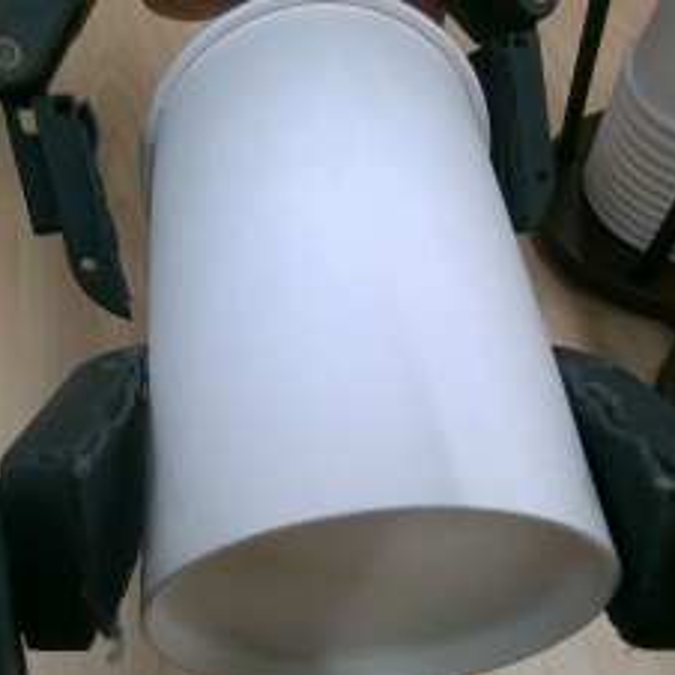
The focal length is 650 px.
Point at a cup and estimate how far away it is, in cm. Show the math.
Location: (330, 270)
Endpoints: (150, 347), (548, 347)
Apparent span = 548 - 150 = 398 px
Actual span ~ 4.8 cm
Depth = focal length * actual span / apparent span = 650 * 4.8 / 398 = 7.8 cm
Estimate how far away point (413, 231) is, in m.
0.076
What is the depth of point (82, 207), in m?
0.123
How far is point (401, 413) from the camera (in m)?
0.063
